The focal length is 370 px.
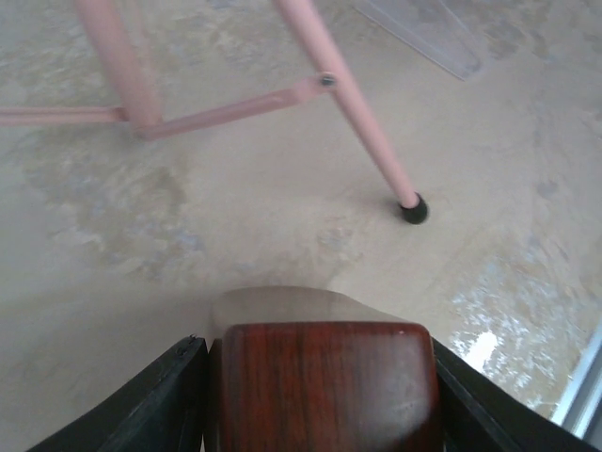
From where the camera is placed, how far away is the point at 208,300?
0.26 metres

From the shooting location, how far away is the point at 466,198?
1.019ft

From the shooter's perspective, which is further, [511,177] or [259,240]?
[511,177]

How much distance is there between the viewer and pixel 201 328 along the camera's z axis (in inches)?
9.79

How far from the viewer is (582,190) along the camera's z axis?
1.076 ft

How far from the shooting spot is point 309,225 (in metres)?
0.28

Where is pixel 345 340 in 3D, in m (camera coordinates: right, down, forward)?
(0.008, 0.020, 0.064)

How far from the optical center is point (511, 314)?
0.911 ft

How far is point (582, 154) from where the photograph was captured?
34.3cm

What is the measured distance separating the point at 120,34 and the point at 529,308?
326 mm

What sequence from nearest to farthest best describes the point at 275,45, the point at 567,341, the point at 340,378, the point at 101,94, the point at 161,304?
the point at 340,378 < the point at 161,304 < the point at 567,341 < the point at 101,94 < the point at 275,45

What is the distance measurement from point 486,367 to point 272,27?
13.77 inches

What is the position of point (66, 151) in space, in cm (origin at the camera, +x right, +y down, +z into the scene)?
(-18.4, -5.9, 28.4)

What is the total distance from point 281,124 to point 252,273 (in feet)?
0.43

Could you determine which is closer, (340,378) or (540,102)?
(340,378)

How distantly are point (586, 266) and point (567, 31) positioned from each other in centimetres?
27.9

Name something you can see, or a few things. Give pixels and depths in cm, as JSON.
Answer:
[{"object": "pink stand", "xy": [353, 104], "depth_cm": 19.0}, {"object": "beige marbled table", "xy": [235, 226], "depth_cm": 27.8}, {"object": "metronome", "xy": [324, 395], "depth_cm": 6.1}]

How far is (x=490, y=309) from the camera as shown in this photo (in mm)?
277
